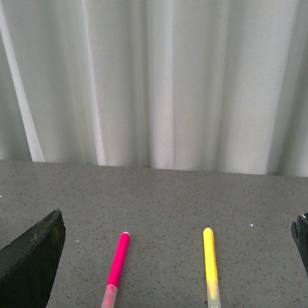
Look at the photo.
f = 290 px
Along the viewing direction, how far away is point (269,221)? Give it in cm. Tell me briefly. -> From the lens, point (269,221) is about 52.6 centimeters away.
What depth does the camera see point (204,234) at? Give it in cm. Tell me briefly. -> The estimated depth of point (204,234) from the camera is 48.5 centimeters.
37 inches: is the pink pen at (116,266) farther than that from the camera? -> no
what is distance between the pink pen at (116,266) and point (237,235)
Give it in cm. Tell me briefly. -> The distance separating the pink pen at (116,266) and point (237,235) is roughly 21.9 centimeters.
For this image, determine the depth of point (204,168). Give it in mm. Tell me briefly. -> Relative to the camera, point (204,168) sits at a depth of 728 millimeters.
